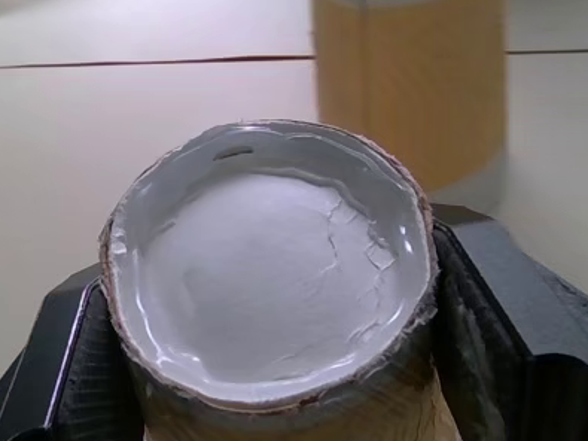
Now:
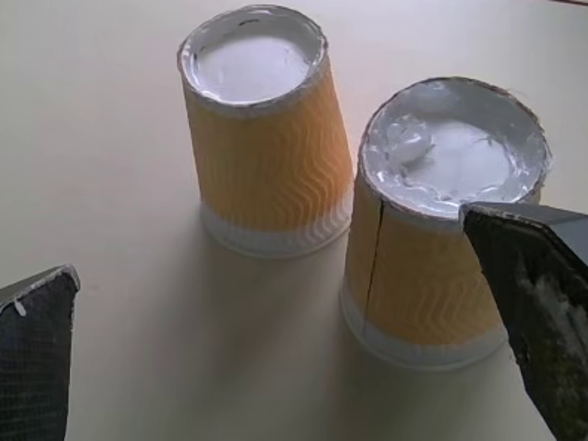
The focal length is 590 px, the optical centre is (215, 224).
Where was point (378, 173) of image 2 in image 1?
moved
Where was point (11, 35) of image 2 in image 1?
out of view
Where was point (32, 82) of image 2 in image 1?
out of view
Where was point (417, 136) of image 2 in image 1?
moved
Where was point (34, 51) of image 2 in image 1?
out of view
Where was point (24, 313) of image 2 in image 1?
on the gripper
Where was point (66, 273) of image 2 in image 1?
on the gripper
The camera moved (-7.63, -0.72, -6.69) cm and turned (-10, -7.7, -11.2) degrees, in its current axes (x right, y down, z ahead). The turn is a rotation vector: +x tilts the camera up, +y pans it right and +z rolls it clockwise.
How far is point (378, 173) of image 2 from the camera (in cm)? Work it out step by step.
Same point in image 1: it moved, so can't triangulate
Depth by eye: about 16.5 cm
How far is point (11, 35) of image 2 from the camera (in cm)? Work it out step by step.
Same point in image 1: out of view, so can't triangulate
Depth by eye: about 37.2 cm
